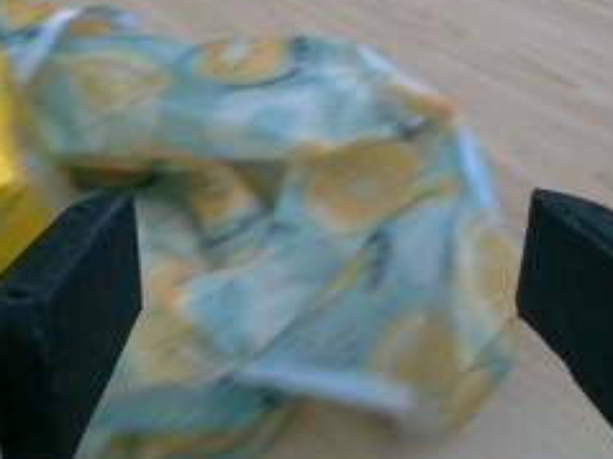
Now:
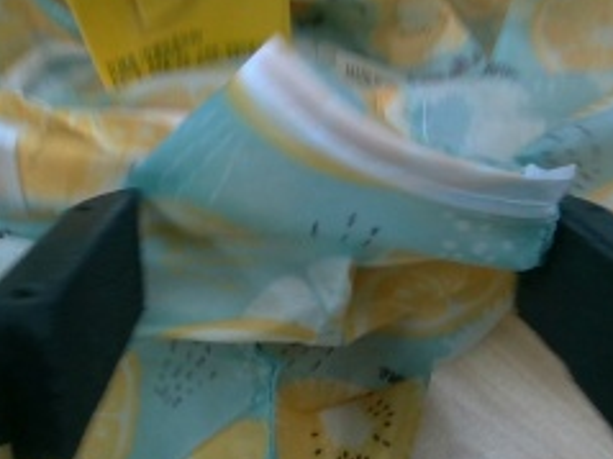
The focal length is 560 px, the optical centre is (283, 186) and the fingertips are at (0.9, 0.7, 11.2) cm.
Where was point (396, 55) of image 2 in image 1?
[203, 214]
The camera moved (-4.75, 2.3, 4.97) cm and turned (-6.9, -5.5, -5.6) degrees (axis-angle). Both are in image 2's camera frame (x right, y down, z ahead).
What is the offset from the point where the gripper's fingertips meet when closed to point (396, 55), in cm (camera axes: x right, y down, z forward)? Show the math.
Match in image 1: (203, 214)
Lens distortion: small
With the camera's turn undone = (203, 214) rotated by (6.9, 5.5, 5.6) degrees = (258, 141)
Parallax in x = 258 - 396 = -138 px
Pixels from centre = 258 - 283 = -25 px
Depth = (focal length × move right - pixels from centre × move ahead) / parallax = (560 × (-4.75) - (-25) × 4.97) / (-138) = (-2660 - (-124.25)) / (-138) = -2535.75 / (-138) = 18.4 cm
Right of the camera = (x - centre x) × depth / focal length = (396 - 283) × 18.4 / 560 = 3.7 cm
Down from the camera = (y - centre y) × depth / focal length = (55 - 186) × 18.4 / 560 = -4.3 cm
Offset = (right, down, depth) - fingertips = (3.7, -4.3, 18.4) - (0.9, 0.7, 11.2) = (2.8, -5.0, 7.2) cm
Is that point where the fingertips would close? no
